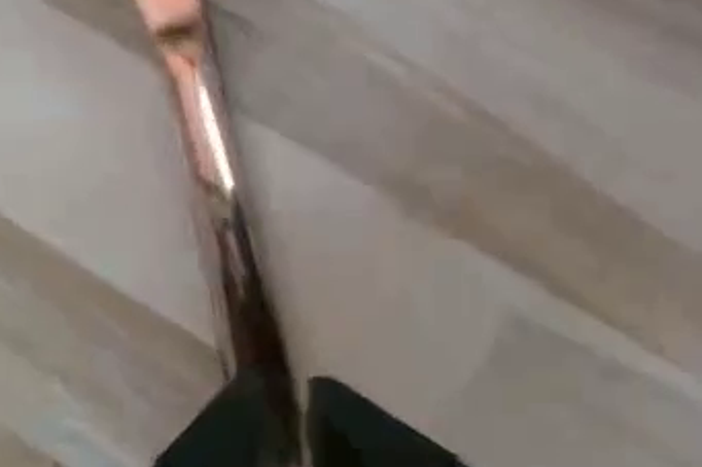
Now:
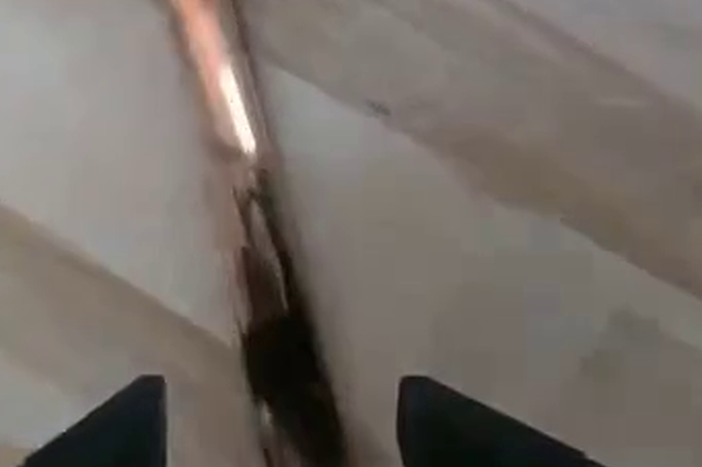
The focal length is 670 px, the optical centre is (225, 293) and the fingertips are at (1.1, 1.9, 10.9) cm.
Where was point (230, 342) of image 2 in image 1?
[211, 343]
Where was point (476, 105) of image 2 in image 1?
[399, 151]
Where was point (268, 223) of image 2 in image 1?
[241, 246]
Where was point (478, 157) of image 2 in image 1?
[397, 188]
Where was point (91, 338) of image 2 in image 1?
[87, 340]
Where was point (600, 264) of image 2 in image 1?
[492, 276]
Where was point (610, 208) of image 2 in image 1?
[498, 233]
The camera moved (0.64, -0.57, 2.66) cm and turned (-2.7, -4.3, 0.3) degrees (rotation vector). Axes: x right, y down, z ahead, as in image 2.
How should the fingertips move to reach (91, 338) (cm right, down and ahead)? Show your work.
Match in image 1: (87, 340)
Lens distortion: small
Without the rotation = (87, 340) rotated by (2.7, 4.3, -0.3) degrees = (139, 309)
Shift in x = 139 - 91 = 48 px
Pixels from centre = 139 - 225 = -86 px
Depth = (focal length · move right - pixels from centre · move ahead) / shift = (670 · 0.64 - (-86) · 2.66) / 48 = (428.8 - (-228.76)) / 48 = 657.56 / 48 = 13.7 cm
Right of the camera = (x - centre x) · depth / focal length = (91 - 225) · 13.7 / 670 = -2.7 cm
Down from the camera = (y - centre y) · depth / focal length = (338 - 293) · 13.7 / 670 = 0.9 cm
From the fingertips = (right, down, depth) - fingertips = (-2.7, 0.9, 13.7) - (1.1, 1.9, 10.9) = (-3.8, -1.0, 2.8) cm
Between the fingers? no
